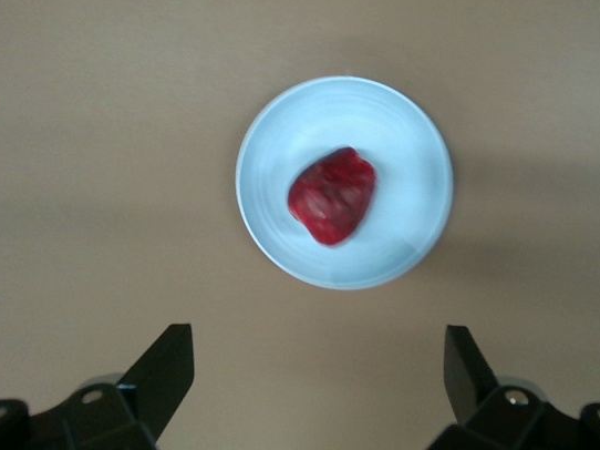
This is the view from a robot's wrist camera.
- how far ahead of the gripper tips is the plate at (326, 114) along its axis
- Roughly 25 cm ahead of the tips.
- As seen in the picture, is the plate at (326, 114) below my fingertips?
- No.
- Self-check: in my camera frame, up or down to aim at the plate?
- Needs to go up.
